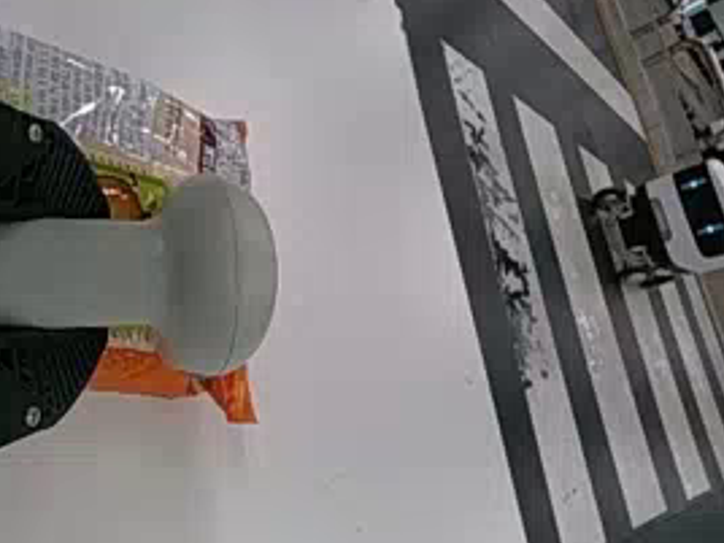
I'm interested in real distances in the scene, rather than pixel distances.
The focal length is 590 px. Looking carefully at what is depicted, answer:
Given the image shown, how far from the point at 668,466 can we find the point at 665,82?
567.3 cm

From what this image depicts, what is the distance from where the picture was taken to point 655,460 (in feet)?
10.661

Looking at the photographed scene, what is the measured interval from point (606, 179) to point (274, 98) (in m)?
4.382

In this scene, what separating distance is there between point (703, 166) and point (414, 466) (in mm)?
3680

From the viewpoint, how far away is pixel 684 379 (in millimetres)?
4258

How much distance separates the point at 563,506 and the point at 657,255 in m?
1.938

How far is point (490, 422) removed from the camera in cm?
51.2

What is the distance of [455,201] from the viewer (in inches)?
94.59

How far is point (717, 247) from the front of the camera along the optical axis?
3484 mm

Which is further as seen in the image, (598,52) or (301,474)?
(598,52)

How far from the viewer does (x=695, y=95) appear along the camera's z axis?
945.8cm

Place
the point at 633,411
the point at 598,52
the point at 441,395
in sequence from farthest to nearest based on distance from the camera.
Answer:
the point at 598,52 → the point at 633,411 → the point at 441,395

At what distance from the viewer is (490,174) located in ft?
9.105

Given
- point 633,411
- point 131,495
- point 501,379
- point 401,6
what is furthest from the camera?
point 633,411

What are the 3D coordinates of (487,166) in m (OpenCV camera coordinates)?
(0.562, -0.483, 2.770)

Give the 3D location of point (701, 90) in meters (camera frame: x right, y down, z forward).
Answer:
(5.147, -2.784, 9.639)

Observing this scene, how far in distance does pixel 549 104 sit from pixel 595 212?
0.746 m

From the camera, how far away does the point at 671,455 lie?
11.479 ft

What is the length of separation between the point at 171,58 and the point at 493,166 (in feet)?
8.513

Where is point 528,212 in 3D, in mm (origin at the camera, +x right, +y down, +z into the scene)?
(799, -292, 2989)

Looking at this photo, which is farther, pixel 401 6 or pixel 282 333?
pixel 401 6

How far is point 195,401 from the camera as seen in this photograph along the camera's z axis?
291 mm

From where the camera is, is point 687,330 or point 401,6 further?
point 687,330
